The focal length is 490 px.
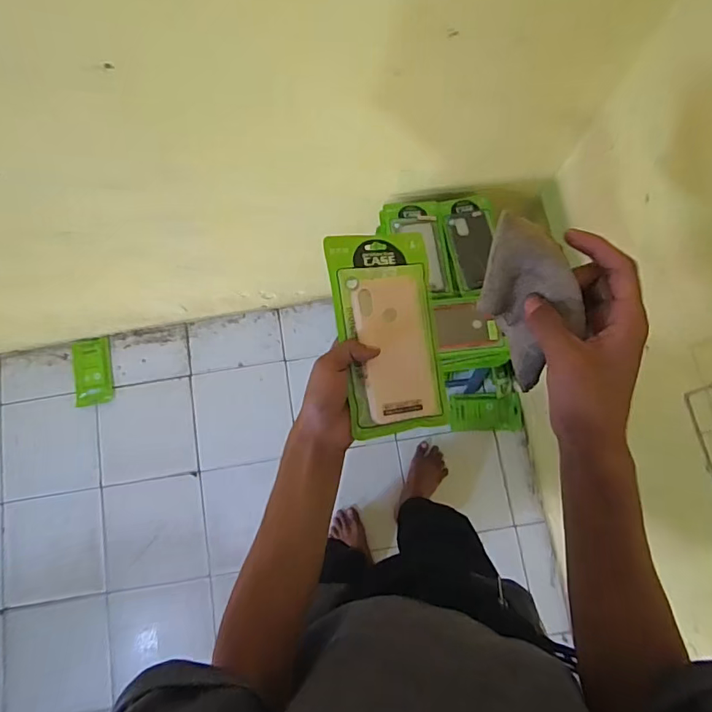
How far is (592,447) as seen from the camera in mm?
351

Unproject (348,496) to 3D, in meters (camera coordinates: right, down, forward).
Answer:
(-0.024, 0.439, 1.522)

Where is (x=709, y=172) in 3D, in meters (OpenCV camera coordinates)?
(0.462, -0.240, 0.635)

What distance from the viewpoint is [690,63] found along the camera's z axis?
61.6 cm

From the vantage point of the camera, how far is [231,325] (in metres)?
1.59

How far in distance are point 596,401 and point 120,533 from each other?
1.56 m

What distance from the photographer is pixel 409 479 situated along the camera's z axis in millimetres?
1490

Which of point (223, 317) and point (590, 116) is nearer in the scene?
point (590, 116)

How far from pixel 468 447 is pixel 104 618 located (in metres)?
1.22

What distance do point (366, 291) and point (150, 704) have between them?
15.16 inches

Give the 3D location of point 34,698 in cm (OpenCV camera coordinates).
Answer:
(-93.0, 99.2, 140.5)

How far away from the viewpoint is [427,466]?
1.50 meters

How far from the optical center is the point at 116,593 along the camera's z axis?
1482 mm

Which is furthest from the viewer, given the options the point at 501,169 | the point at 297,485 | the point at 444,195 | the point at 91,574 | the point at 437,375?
the point at 91,574

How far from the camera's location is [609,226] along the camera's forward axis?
34.52 inches

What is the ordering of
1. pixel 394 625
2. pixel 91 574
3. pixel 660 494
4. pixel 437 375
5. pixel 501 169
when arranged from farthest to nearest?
1. pixel 91 574
2. pixel 501 169
3. pixel 660 494
4. pixel 437 375
5. pixel 394 625

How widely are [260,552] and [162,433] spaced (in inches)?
46.97

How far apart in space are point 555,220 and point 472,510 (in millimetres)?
860

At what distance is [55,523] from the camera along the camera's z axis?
151.7 cm

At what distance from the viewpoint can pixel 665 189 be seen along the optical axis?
723 millimetres

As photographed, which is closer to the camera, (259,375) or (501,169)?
(501,169)

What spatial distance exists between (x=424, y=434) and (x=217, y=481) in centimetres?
66.8

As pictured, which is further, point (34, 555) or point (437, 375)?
point (34, 555)
